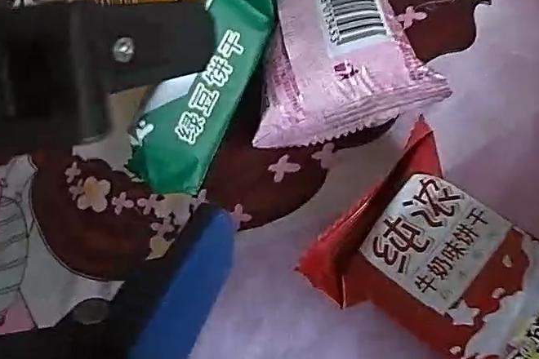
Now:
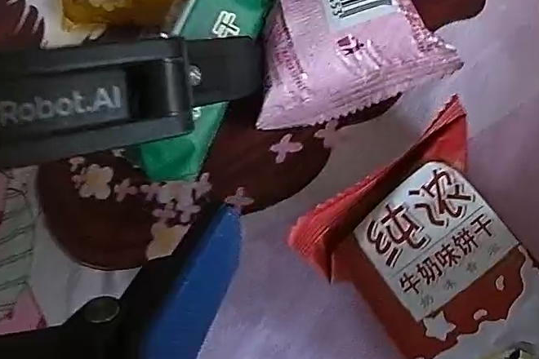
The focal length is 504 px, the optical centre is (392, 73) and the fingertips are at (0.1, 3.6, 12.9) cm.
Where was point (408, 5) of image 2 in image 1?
[402, 36]
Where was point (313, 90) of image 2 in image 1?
[308, 111]
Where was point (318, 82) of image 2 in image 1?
[313, 105]
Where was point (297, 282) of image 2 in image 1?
[296, 295]
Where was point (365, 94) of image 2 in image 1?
[357, 118]
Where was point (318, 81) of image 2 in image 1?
[313, 104]
